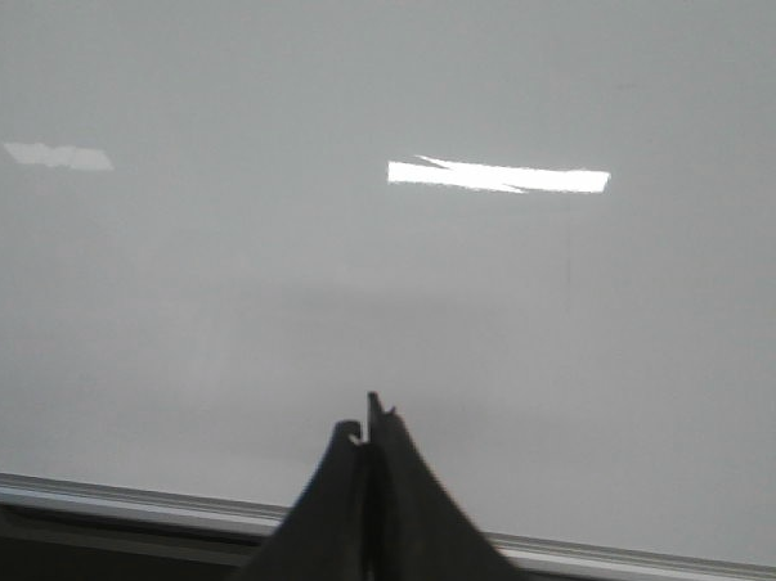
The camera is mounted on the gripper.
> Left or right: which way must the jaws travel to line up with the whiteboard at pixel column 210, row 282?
left
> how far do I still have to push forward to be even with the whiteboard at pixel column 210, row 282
about 24.1 cm
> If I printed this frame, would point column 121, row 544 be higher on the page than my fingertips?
no
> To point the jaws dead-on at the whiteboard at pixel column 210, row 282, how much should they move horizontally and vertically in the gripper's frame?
9.0 cm to the left, 4.9 cm down
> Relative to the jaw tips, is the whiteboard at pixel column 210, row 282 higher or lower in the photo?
higher
